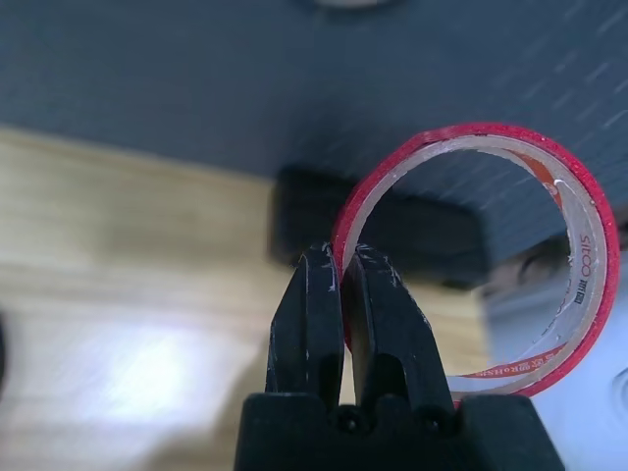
3D distance between point (237, 198) and the black block seen at (393, 232) (inches): 5
depth at the black block seen at (393, 232) (inches): 13
point (307, 183) ↔ point (258, 158) distance (inches): 2
measured distance point (600, 68) to point (207, 161) (inches): 11
point (411, 120) range from camera (inches): 11
point (274, 219) camera range (inches): 12
